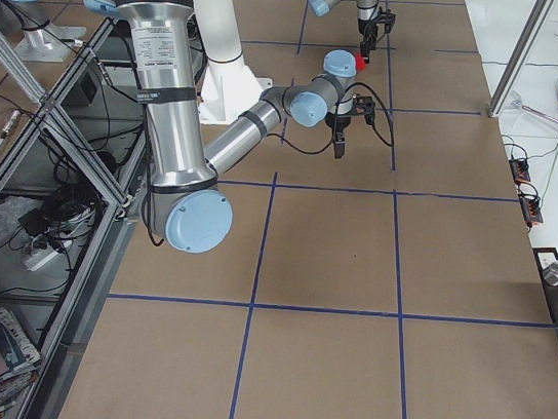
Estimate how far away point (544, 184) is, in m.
1.375
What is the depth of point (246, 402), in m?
0.892
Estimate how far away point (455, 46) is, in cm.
170.4
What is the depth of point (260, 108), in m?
0.910
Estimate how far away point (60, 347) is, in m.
1.755
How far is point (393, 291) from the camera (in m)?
1.046
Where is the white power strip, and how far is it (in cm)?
(37, 260), 187.1 cm
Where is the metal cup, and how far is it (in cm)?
(554, 273), 108.6 cm
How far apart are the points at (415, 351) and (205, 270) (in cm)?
61.1
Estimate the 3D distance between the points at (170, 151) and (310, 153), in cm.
73.6
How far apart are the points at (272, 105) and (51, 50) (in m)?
1.412
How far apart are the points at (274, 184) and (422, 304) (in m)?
0.593
